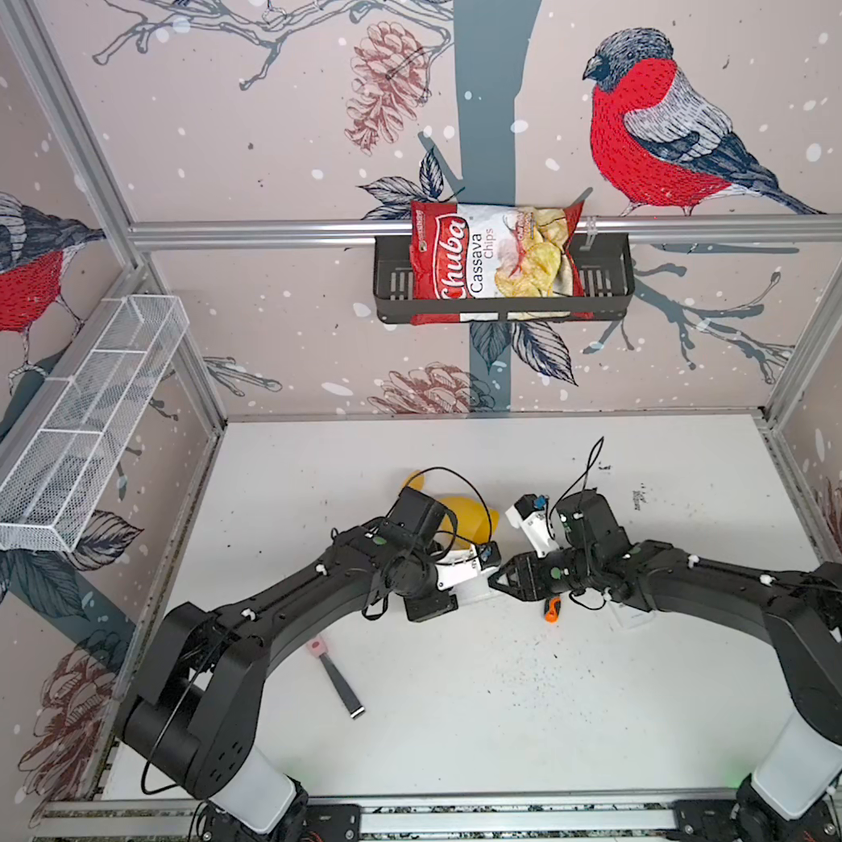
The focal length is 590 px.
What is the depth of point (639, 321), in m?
1.12
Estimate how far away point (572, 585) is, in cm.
78.6
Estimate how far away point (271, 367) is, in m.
1.19
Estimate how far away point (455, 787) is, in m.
0.79
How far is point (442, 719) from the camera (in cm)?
84.1
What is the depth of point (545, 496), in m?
0.84
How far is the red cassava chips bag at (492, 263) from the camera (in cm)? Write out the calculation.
Opposite edges: (410, 263), (574, 263)
True size ≈ 24.8 cm
Size in the image = 574 − 410 = 164 px
Depth = focal length × true size / size in the image = 590 × 24.8 / 164 = 89.2 cm
